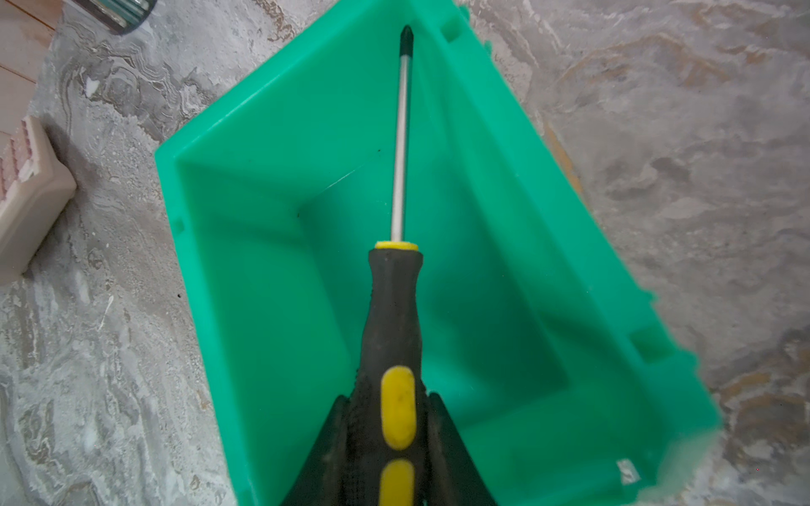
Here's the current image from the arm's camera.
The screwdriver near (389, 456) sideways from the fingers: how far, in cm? left by 0.1 cm
